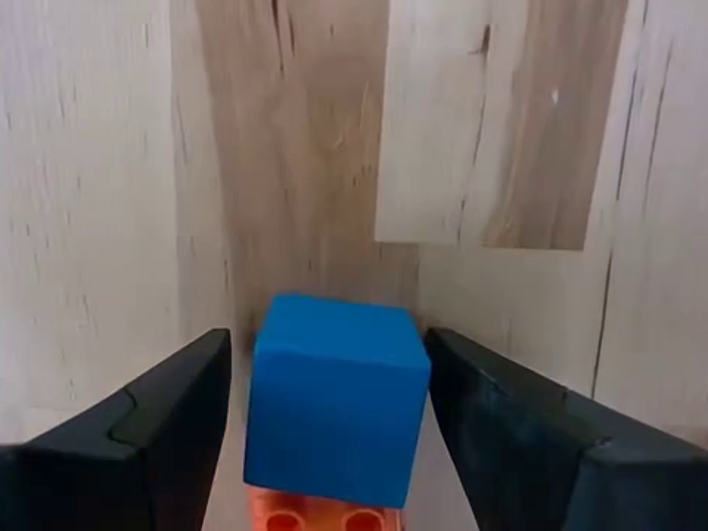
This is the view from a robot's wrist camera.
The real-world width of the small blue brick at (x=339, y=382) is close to 1.2 inches.
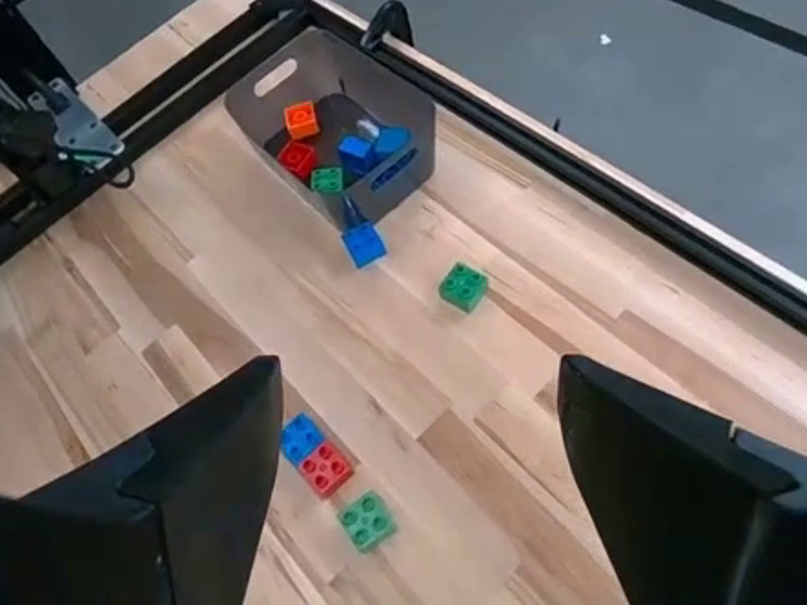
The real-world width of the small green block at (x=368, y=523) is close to 1.3 inches.
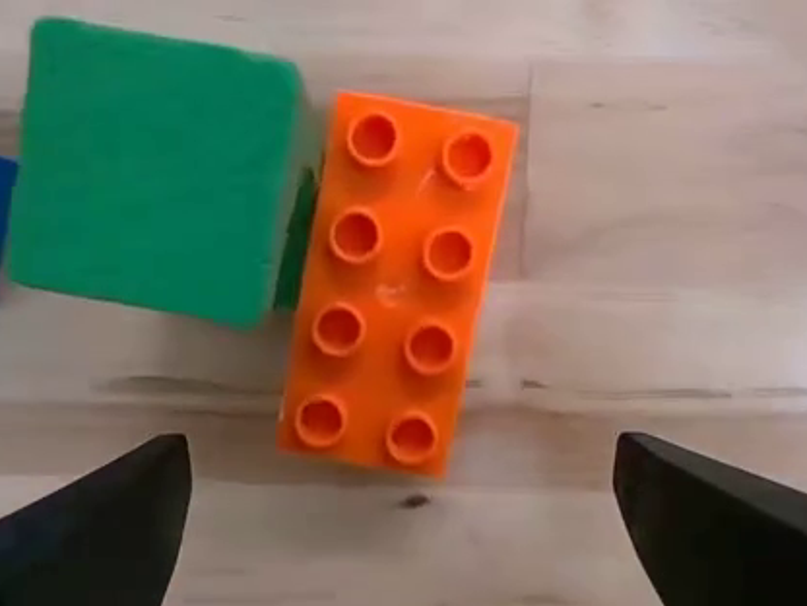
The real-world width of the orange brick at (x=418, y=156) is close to 1.2 inches.
